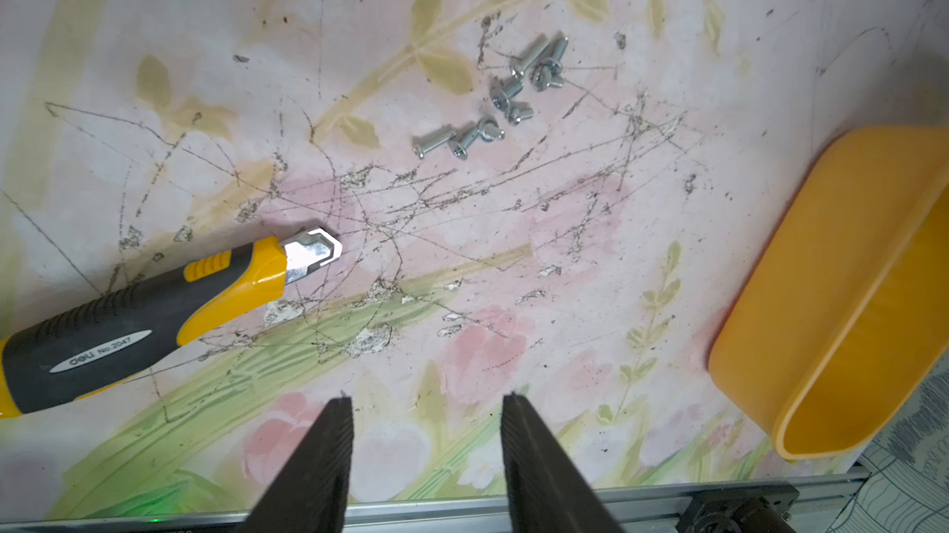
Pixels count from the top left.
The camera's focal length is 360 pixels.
Query: Find the offset of the loose screws at pixel x=497, y=95 from the fingertip point, expressed in the gripper frame. I need it in meters. Return JSON. Count right and up and forward as positive.
Result: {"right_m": 0.035, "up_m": 0.056, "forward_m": 0.126}
